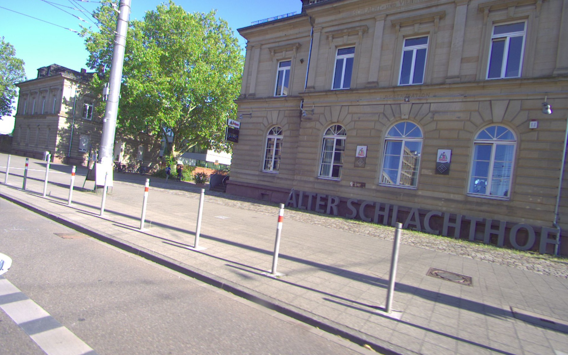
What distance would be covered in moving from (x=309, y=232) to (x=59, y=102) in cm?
3842

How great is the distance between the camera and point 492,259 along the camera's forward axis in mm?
8023

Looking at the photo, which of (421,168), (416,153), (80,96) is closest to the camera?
(421,168)

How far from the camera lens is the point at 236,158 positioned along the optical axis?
1867 centimetres

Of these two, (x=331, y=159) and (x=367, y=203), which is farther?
(x=331, y=159)

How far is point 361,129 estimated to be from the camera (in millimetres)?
13826

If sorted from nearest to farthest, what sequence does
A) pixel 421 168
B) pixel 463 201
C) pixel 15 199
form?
pixel 15 199, pixel 463 201, pixel 421 168

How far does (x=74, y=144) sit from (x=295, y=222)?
35737mm

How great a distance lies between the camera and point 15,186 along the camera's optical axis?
11386 mm

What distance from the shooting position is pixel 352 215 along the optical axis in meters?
13.5

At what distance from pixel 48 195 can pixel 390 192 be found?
43.0 feet

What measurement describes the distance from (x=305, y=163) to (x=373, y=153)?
11.7ft

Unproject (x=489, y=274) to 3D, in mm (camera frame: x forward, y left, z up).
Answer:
(6189, -4324, -1823)

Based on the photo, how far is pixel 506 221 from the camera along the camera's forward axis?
34.8 feet

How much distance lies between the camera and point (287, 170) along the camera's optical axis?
54.1 feet

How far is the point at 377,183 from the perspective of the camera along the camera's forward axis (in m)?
13.2

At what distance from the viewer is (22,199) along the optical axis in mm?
8745

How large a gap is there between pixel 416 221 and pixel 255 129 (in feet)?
34.8

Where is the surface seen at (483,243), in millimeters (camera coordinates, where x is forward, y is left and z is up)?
(10662, -7252, -2030)

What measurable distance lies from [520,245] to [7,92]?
65.8 metres

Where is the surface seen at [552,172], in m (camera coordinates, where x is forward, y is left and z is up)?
(9.97, -9.13, 0.44)

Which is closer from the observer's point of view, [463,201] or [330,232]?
[330,232]

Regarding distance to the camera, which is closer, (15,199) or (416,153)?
(15,199)
